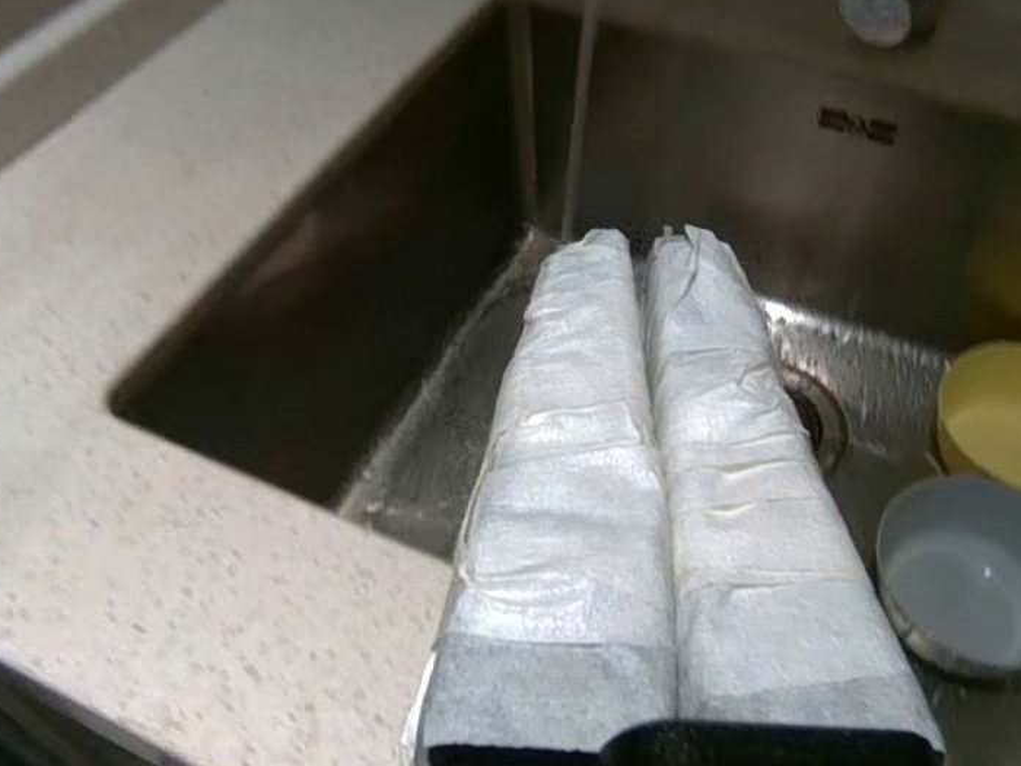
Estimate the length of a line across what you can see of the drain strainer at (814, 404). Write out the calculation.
Real size ~ 7.3 cm
Endpoints: (799, 369), (839, 458)
Size in the image = sqrt((839 - 799)**2 + (458 - 369)**2) = 98 px
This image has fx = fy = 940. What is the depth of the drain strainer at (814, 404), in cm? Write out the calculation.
Distance from the camera = focal length * real size / size in the image = 940 * 7.3 / 98 = 70.0 cm
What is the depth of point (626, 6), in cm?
63.1
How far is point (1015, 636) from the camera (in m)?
0.56
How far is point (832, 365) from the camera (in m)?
0.70
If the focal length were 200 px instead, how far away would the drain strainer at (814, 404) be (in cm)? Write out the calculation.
Distance from the camera = focal length * real size / size in the image = 200 * 7.3 / 98 = 14.9 cm
